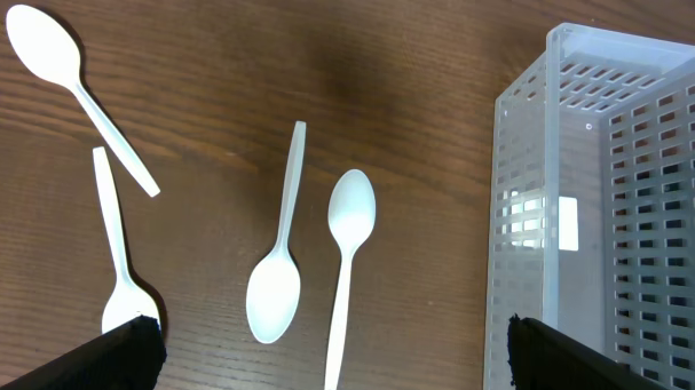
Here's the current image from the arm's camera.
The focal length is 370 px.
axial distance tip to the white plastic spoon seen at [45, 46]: 23.2 centimeters
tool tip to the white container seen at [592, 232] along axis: 20.4 centimeters
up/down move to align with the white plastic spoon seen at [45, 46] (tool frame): up 5.9 centimeters
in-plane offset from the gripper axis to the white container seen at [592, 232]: right 22.4 centimeters / down 8.7 centimeters
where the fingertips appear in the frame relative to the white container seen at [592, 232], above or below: below
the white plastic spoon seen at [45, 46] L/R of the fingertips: left
